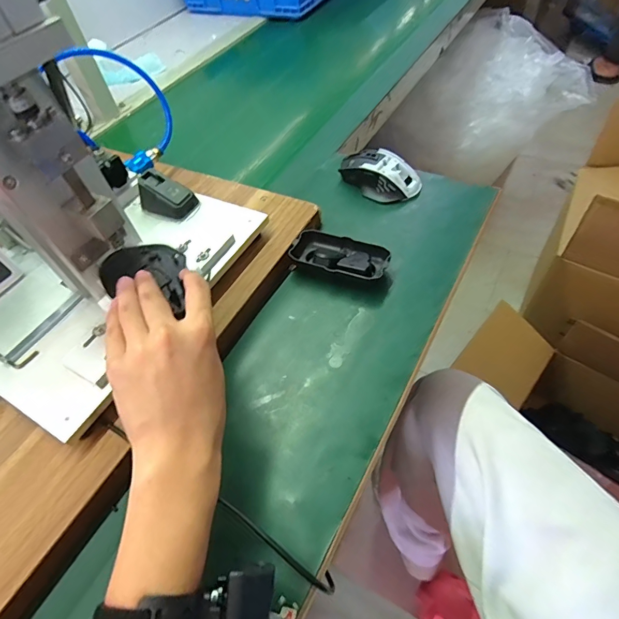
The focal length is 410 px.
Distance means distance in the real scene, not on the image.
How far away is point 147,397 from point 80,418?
0.119 metres

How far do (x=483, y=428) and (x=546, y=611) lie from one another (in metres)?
0.175

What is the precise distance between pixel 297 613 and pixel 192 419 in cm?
16.1

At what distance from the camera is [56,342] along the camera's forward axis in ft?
1.296

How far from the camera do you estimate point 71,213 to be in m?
0.337

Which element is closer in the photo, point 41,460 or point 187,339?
point 187,339

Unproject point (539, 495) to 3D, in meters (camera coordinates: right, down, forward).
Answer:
(0.241, 0.195, 0.426)

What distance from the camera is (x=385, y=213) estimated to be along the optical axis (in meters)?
0.523

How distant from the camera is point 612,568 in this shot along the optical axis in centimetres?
37.8

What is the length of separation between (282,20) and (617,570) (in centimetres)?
120.0

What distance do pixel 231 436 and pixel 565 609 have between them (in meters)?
0.355

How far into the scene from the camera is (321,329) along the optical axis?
16.89 inches

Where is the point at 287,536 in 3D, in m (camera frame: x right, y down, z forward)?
(-0.017, 0.178, 0.319)

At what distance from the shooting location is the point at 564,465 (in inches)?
17.47

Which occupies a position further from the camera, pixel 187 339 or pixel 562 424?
pixel 562 424

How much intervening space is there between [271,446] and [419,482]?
331 millimetres

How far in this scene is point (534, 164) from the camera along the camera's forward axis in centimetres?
174.5

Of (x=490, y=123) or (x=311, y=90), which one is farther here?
(x=311, y=90)

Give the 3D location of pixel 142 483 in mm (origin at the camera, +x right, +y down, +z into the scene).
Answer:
(-105, 110, 257)

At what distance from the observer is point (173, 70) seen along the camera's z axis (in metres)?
0.900

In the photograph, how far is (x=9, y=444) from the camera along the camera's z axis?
364 mm

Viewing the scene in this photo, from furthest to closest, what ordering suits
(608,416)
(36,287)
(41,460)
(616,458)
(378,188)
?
(608,416) → (616,458) → (378,188) → (36,287) → (41,460)

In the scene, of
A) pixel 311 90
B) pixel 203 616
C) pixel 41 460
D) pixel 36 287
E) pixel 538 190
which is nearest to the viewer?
pixel 203 616
